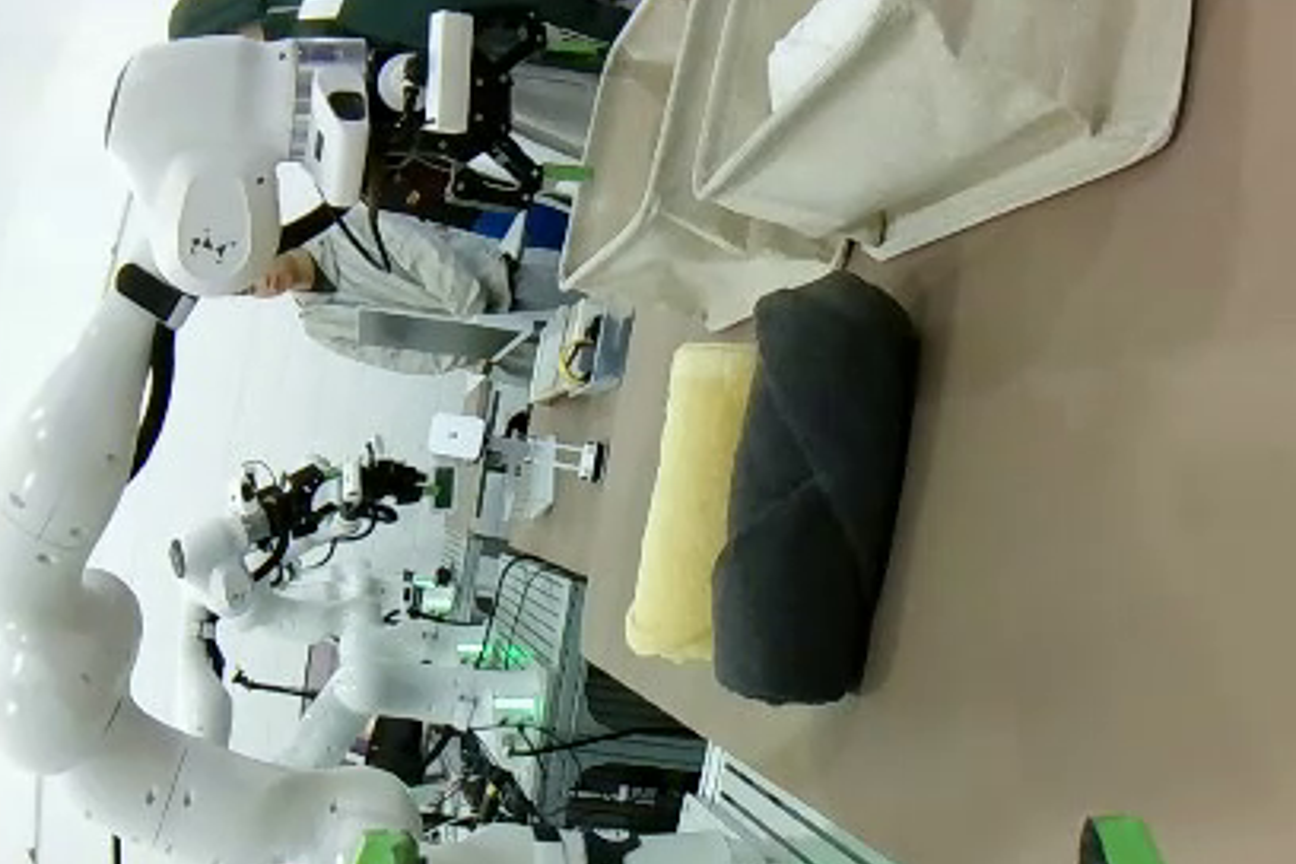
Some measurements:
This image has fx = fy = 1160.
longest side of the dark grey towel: 8.5 in.
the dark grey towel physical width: 3.3 in.
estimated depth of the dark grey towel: 22.1 in.
